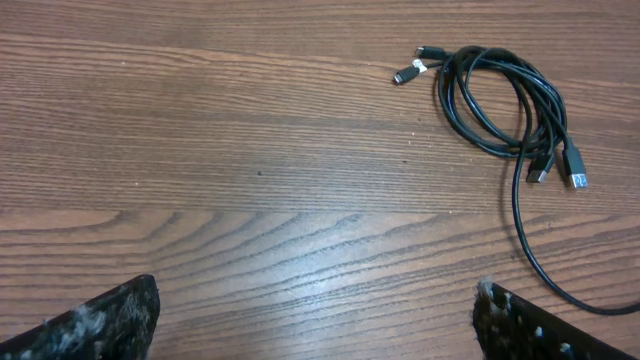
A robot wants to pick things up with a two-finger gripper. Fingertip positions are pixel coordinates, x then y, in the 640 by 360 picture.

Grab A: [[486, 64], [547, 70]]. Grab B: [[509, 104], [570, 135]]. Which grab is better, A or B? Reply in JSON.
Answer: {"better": "B", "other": "finger_hits_object"}

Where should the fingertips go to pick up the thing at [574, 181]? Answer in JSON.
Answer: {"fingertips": [[507, 120], [568, 119]]}

